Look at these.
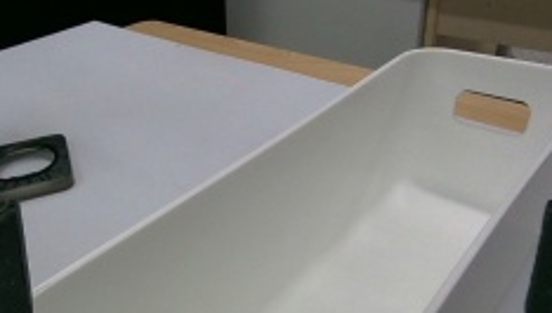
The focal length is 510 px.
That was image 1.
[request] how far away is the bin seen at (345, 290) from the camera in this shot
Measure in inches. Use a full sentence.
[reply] The distance from the camera to the bin seen at (345, 290) is 10.5 inches.
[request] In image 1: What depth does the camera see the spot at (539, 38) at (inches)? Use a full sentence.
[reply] The camera is separated from the spot at (539, 38) by 54.3 inches.
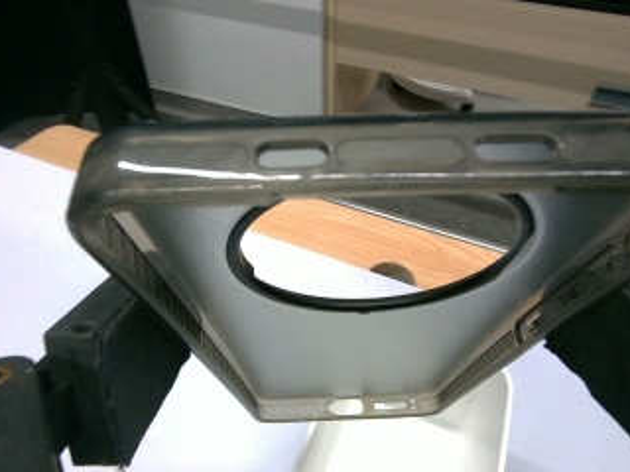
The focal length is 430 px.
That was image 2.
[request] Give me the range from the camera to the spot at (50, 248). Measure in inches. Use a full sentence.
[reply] From the lens, the spot at (50, 248) is about 17.3 inches away.
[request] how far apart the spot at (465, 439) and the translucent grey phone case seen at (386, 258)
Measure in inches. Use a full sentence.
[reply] From the spot at (465, 439) to the translucent grey phone case seen at (386, 258) it is 7.6 inches.
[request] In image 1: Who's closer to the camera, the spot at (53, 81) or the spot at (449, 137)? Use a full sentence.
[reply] Between the spot at (53, 81) and the spot at (449, 137), the one more in the foreground is the spot at (449, 137).
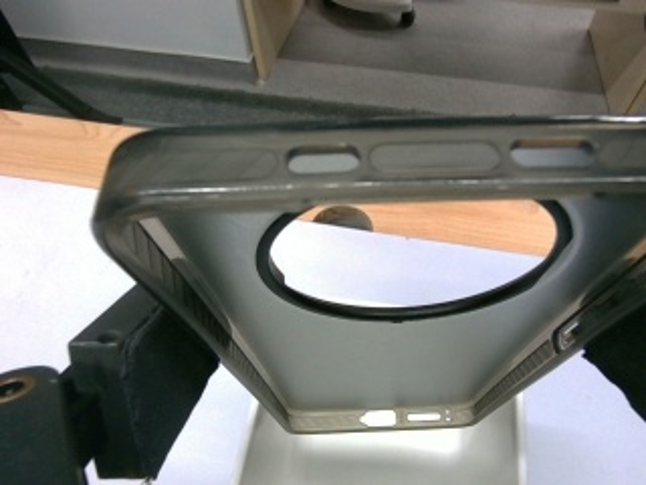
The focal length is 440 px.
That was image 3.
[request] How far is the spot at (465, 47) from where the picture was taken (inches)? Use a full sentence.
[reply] In camera coordinates, the spot at (465, 47) has a depth of 62.1 inches.
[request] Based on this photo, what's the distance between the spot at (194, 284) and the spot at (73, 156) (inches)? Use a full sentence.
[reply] The distance of the spot at (194, 284) from the spot at (73, 156) is about 15.9 inches.
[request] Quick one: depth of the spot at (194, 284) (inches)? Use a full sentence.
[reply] In this image, the depth of the spot at (194, 284) is roughly 2.7 inches.
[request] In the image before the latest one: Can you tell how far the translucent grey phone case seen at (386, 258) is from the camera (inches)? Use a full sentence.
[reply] The z-distance from the camera to the translucent grey phone case seen at (386, 258) is 17.2 inches.
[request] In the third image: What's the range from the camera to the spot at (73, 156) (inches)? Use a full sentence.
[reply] Looking through the camera, the spot at (73, 156) is about 16.0 inches away.
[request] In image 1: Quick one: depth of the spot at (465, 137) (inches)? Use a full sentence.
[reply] The scene depth at the spot at (465, 137) is 12.4 inches.
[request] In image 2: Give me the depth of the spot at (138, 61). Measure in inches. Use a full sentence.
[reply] The camera is separated from the spot at (138, 61) by 56.0 inches.
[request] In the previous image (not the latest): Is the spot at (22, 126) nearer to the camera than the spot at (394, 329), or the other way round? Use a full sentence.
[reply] The nearer to the camera, of the spot at (394, 329) and the spot at (22, 126), is the spot at (394, 329).
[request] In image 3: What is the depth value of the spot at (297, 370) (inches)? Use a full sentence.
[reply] The depth of the spot at (297, 370) is 4.1 inches.
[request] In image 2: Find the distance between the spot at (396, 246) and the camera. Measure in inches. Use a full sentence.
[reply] The picture puts the spot at (396, 246) at a depth of 17.9 inches.
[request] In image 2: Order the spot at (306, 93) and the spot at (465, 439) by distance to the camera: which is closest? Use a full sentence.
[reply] The nearer to the camera, of the spot at (306, 93) and the spot at (465, 439), is the spot at (465, 439).
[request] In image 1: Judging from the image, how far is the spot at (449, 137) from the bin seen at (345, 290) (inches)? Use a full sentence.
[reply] A straight line from the spot at (449, 137) to the bin seen at (345, 290) would be 4.7 inches long.
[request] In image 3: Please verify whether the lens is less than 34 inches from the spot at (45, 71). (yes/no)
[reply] No
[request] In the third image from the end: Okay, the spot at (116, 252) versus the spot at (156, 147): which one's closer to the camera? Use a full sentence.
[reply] Of the spot at (116, 252) and the spot at (156, 147), the one in front from the camera's view is the spot at (116, 252).
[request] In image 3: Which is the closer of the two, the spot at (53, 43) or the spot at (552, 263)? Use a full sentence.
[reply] For the spot at (53, 43) versus the spot at (552, 263), closer to the camera is the spot at (552, 263).
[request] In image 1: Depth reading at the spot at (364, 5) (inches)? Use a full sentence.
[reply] The z-distance from the camera to the spot at (364, 5) is 62.8 inches.
